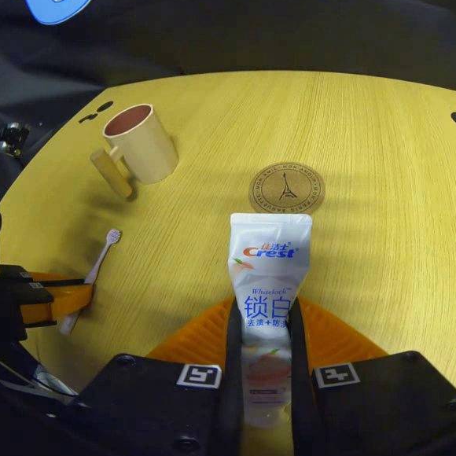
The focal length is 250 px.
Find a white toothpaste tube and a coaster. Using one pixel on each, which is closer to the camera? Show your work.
White toothpaste tube: pixel (270, 237), depth ≈ 14.1 cm
Coaster: pixel (288, 185), depth ≈ 31.6 cm
Compare the depths: 14.1 < 31.6
Closer to the camera: white toothpaste tube
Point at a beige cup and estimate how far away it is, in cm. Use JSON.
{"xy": [137, 138], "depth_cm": 28.6}
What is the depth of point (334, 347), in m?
0.085
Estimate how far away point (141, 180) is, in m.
0.347
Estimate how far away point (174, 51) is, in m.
0.497
